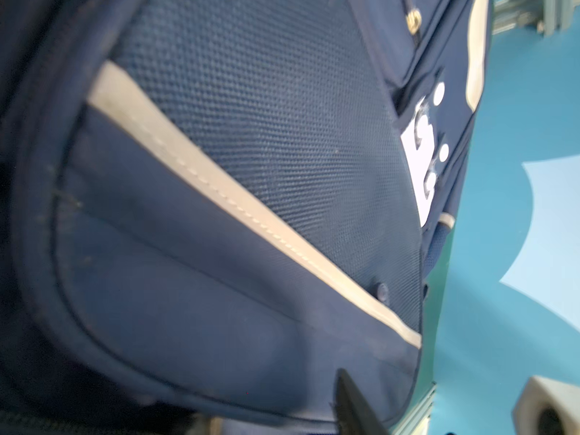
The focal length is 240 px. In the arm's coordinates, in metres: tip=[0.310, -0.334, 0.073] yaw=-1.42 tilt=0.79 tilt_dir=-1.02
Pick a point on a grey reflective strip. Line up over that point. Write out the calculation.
Grey reflective strip: pixel (117, 97)
Where the gripper would land: (275, 359)
Offset right in the image ~ -0.045 m
Offset up in the image ~ 0.083 m
Image right, in the arm's axes = (cos(yaw), sin(yaw)) = (cos(-1.42), sin(-1.42)) = (0.150, -0.989)
Image up, in the arm's axes = (-sin(yaw), cos(yaw)) = (0.989, 0.150)
Move = offset right * image right + offset up * image up = -0.045 * (0.150, -0.989) + 0.083 * (0.989, 0.150) = (0.075, 0.057) m
Goal = tip + move = (0.310, -0.334) + (0.075, 0.057) = (0.385, -0.277) m
Length of the move = sqrt(0.075**2 + 0.057**2) = 0.094 m
Already lined up (within 0.02 m)? 0.094 >= 0.02, so no
